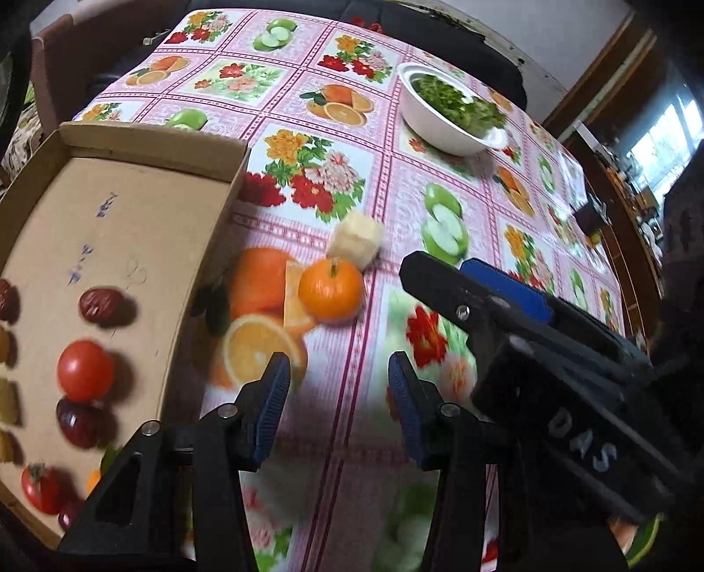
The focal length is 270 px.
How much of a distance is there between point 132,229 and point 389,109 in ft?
0.974

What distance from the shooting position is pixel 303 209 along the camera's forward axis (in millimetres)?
184

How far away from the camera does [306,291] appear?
0.140 m

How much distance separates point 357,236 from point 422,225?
8.4 centimetres

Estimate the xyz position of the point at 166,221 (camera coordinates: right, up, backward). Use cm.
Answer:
(-11.1, 4.3, -14.6)

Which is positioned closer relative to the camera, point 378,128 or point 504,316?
point 504,316

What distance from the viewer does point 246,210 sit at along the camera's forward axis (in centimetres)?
17.1

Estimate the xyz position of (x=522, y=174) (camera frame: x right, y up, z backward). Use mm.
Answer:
(289, 179, -324)

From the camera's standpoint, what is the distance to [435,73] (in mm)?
253

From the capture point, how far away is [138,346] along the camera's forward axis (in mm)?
115

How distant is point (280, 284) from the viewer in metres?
0.159

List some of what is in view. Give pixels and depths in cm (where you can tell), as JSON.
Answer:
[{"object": "dark date", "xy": [102, 305]}, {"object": "pale yellow fruit chunk", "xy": [355, 240], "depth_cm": 15.3}, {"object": "tomato", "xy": [85, 371]}, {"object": "cardboard tray", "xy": [174, 246], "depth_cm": 14.3}, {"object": "real orange tangerine", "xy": [331, 291], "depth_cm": 13.6}]

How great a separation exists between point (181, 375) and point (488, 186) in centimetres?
34.1

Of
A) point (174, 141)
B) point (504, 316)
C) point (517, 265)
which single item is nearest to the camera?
point (504, 316)

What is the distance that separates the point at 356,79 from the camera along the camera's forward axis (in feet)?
0.890

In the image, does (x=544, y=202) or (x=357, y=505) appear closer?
(x=357, y=505)

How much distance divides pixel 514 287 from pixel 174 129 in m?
0.227

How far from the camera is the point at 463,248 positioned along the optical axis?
0.214m
